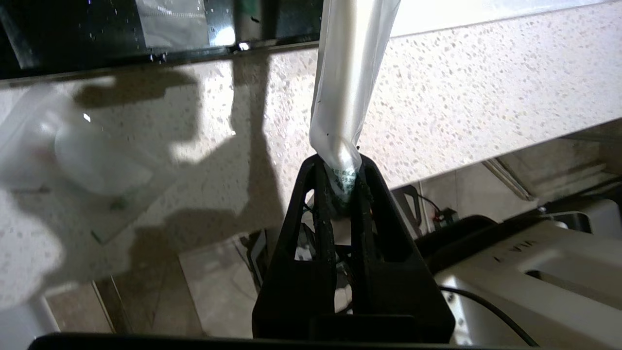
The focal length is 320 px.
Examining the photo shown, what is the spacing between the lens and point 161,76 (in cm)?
21.3

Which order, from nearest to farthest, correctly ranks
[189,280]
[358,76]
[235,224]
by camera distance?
[358,76], [235,224], [189,280]

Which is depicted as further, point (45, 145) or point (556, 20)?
point (556, 20)

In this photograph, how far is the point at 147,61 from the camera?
0.206 m

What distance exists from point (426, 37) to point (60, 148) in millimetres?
284

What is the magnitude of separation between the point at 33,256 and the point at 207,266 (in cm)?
100.2

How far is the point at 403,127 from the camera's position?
28.1 centimetres

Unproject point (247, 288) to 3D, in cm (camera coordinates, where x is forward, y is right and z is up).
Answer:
(123.6, -25.2, -42.8)

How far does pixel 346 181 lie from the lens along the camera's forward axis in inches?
4.18

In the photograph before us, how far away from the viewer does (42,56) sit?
7.36 inches

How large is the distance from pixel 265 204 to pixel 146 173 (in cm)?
8.9

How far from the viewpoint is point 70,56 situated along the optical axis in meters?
0.191

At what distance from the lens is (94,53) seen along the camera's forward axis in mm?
195

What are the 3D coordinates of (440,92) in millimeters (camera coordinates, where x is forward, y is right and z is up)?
(286, 117, 79)

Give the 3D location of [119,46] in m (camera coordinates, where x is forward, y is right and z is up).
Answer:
(0.198, -0.122, 0.084)

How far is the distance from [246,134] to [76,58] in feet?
0.373

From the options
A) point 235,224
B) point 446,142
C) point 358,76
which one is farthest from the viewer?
point 446,142

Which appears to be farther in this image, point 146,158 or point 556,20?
point 556,20

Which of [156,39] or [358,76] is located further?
[156,39]

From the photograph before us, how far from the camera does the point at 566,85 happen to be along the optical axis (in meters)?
0.332

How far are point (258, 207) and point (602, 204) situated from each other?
45.7 centimetres

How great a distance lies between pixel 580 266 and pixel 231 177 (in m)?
0.369

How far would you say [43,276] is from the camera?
216 millimetres
